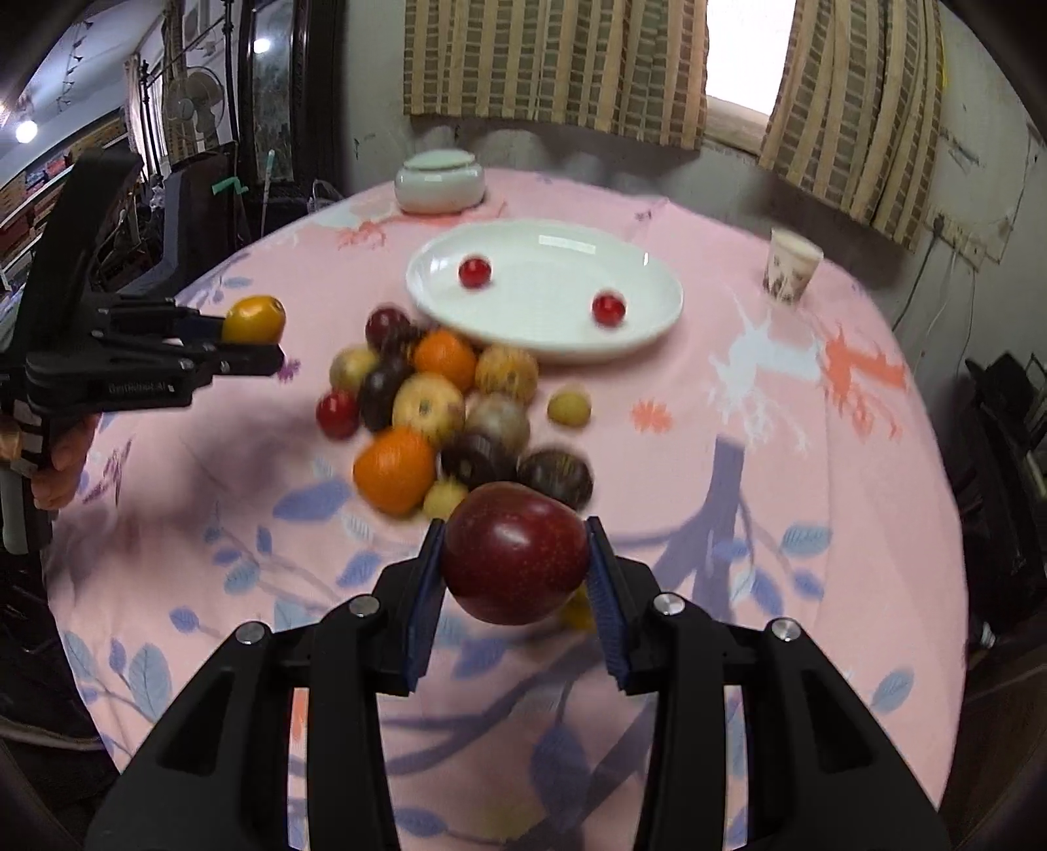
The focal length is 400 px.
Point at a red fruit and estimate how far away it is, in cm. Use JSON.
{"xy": [514, 556], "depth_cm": 8.9}
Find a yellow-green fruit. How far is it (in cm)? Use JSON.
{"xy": [568, 409], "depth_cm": 25.8}
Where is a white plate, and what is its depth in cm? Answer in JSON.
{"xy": [550, 270], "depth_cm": 40.1}
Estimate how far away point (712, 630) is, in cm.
6.2
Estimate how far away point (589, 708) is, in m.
0.152
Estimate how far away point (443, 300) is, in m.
0.353
